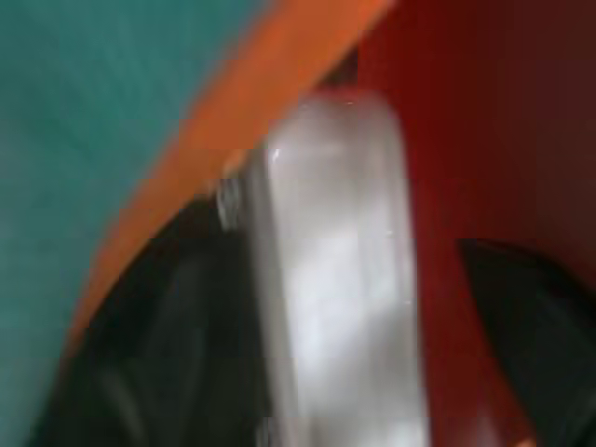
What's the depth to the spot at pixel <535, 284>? 0.068 metres
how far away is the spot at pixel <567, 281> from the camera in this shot 0.069 metres
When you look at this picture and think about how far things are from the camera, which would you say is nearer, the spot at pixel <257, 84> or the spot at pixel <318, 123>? the spot at pixel <257, 84>
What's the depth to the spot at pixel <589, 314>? 0.062 metres
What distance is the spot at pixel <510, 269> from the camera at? 0.073 metres
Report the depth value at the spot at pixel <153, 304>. 0.056 metres
